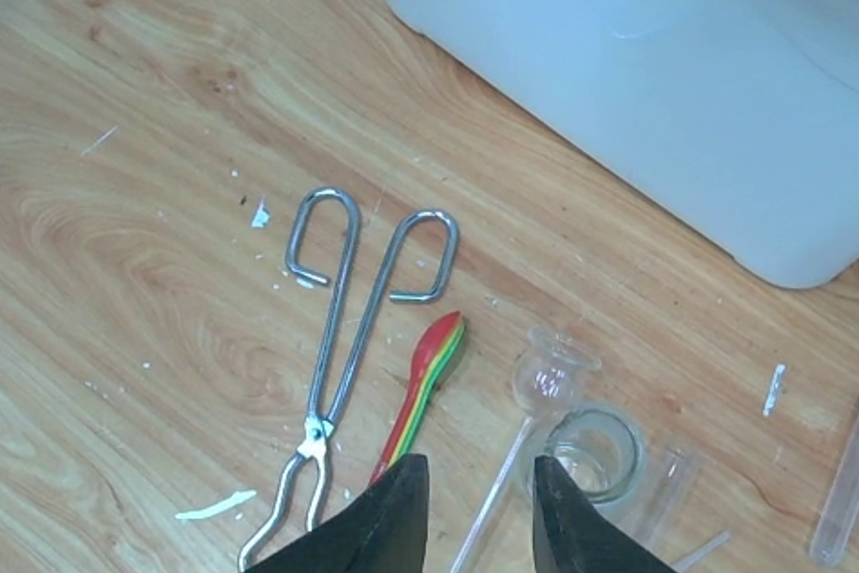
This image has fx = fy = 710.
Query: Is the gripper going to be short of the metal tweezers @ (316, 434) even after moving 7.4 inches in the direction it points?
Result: No.
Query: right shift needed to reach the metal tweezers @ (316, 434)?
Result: No.
